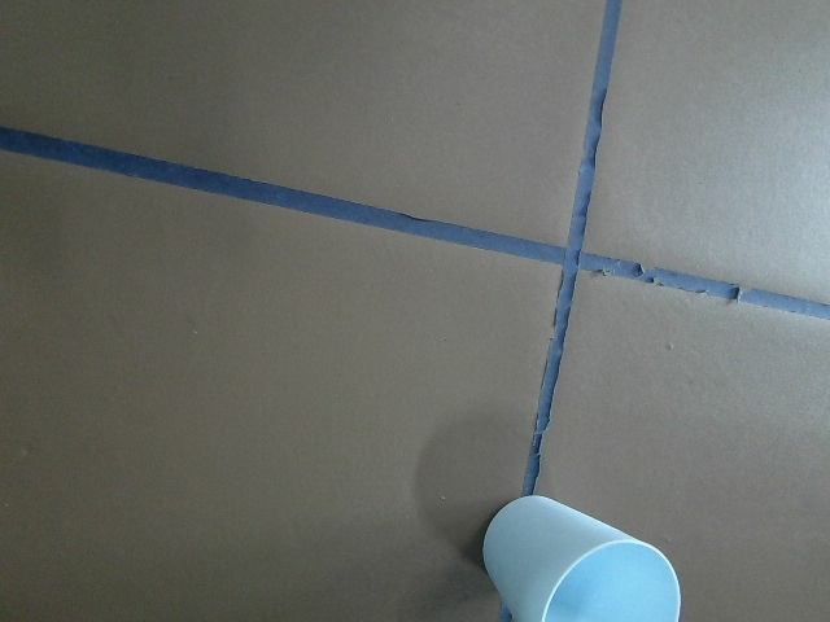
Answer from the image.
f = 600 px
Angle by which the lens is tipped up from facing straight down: 19 deg
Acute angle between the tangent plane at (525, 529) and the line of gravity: 8 deg
